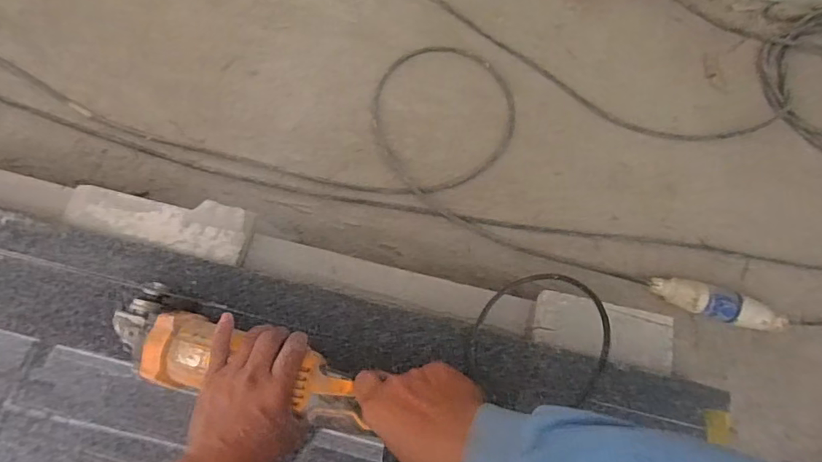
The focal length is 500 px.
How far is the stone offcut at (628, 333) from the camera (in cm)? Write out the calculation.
Opposite edges: (533, 315), (673, 347)
Physical size ≈ 17.3 cm
Size in the image = √((673 - 533)² + (347 - 315)²) = 144 px
Depth = focal length · physical size / size in the image = 500 · 17.3 / 144 = 60.1 cm
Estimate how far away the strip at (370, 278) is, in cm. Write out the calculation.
Opposite edges: (245, 250), (532, 320)
Physical size ≈ 38.2 cm
Size in the image = √((532 - 245)² + (320 - 250)²) = 295 px
Depth = focal length · physical size / size in the image = 500 · 38.2 / 295 = 64.7 cm
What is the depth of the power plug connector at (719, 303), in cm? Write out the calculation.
Opposite edges: (649, 283), (789, 325)
Physical size ≈ 22.2 cm
Size in the image = √((789 - 649)² + (325 - 283)²) = 146 px
Depth = focal length · physical size / size in the image = 500 · 22.2 / 146 = 76.0 cm
